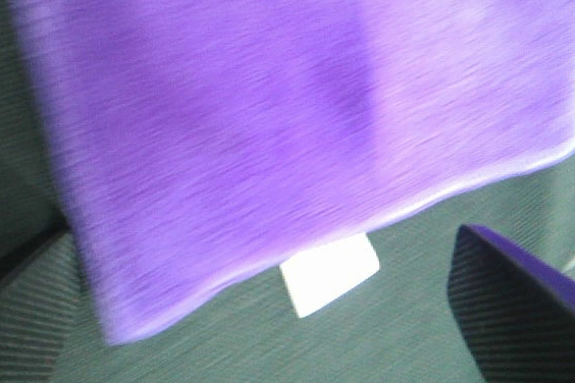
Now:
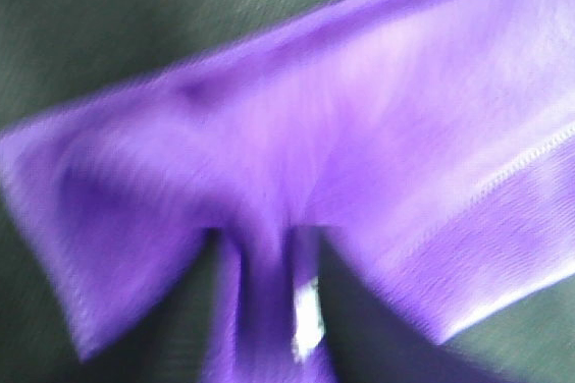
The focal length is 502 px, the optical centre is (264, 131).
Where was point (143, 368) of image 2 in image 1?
on the gripper
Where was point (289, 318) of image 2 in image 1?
moved
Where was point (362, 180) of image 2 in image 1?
out of view
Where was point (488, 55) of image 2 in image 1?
out of view
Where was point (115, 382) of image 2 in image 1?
on the gripper
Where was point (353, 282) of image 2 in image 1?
on the gripper
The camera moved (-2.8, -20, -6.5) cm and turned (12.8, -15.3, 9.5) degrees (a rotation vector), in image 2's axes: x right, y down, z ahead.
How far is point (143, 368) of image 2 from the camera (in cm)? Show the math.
In image 1: it moves with the camera, so can't triangulate
Estimated depth ≈ 6.5 cm
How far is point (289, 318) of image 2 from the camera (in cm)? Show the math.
In image 1: it moved, so can't triangulate
Estimated depth ≈ 11.0 cm
